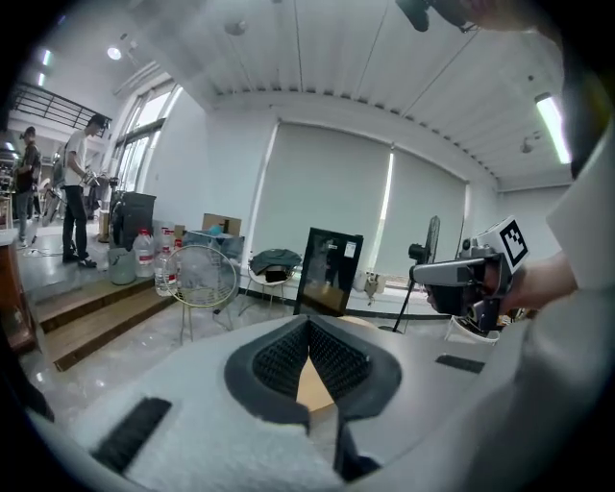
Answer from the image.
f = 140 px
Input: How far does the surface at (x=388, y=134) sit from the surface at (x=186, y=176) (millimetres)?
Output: 3140 millimetres
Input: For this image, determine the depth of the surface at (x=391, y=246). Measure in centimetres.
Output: 198.1 centimetres
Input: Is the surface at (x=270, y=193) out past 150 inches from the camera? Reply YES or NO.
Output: NO
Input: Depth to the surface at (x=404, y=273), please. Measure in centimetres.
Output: 200.8 centimetres
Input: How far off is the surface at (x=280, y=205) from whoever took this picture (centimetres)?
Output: 195.1 centimetres
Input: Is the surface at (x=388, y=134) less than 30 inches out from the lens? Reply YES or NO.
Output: NO
